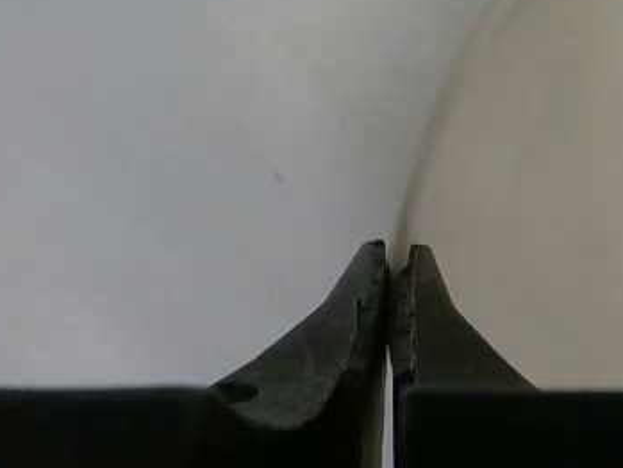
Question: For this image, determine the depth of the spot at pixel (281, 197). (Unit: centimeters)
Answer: roughly 26.0cm

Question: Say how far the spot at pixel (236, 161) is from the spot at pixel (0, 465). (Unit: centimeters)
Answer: roughly 21.8cm

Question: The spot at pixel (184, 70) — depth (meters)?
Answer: roughly 0.232m

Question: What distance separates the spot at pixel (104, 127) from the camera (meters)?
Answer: roughly 0.234m

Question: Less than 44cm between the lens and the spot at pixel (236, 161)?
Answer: yes

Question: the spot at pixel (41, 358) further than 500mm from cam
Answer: no

